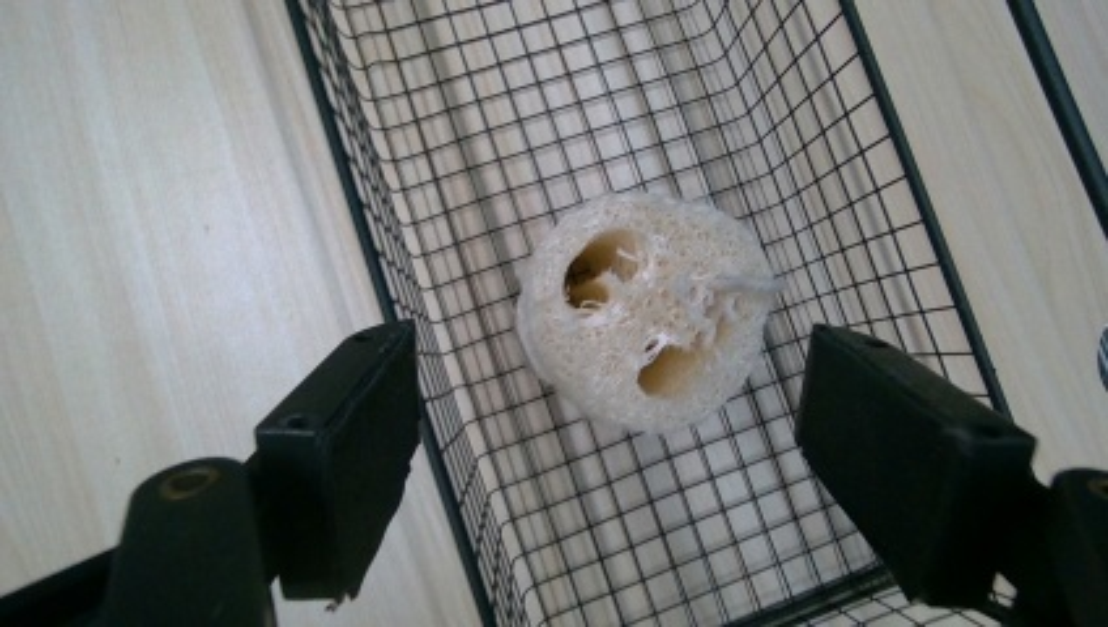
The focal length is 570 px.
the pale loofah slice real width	6 centimetres.
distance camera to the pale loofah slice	14 centimetres.
